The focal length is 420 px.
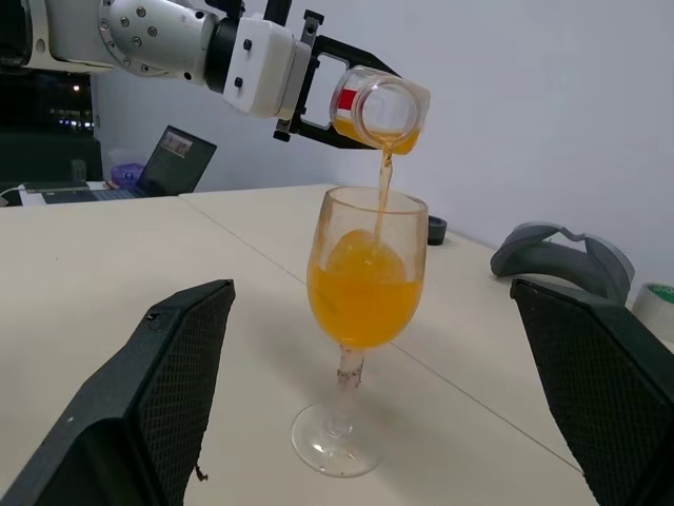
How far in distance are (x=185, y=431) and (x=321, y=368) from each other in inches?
11.38

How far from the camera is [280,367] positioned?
13.60 inches

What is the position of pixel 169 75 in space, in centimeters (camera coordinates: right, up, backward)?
(-11.2, 11.8, -26.7)

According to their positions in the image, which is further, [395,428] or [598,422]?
[395,428]

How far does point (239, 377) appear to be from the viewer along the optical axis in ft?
1.07

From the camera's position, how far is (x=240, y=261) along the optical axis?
0.52 meters

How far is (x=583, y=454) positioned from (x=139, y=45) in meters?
0.30

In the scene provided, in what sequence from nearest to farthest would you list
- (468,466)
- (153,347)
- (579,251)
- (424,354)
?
(153,347) → (468,466) → (424,354) → (579,251)

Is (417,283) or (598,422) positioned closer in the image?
(598,422)

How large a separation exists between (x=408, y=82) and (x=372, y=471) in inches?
9.50

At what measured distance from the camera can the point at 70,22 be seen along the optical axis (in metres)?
0.24

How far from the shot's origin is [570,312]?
0.08m

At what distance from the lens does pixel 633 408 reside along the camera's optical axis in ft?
0.21

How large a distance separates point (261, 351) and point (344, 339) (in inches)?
6.19

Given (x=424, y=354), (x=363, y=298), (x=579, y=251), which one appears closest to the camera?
(x=363, y=298)

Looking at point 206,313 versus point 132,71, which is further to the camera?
point 132,71

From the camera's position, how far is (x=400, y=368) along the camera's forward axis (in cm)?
37.1

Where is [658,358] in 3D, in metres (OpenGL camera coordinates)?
(0.050, -0.016, -0.064)

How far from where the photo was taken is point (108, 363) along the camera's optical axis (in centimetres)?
6.5

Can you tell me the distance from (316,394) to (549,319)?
0.860 feet

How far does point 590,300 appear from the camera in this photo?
0.256 ft

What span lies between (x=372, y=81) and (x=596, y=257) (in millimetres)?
452

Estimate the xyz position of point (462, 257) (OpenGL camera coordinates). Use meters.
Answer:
(0.201, -0.006, -0.662)
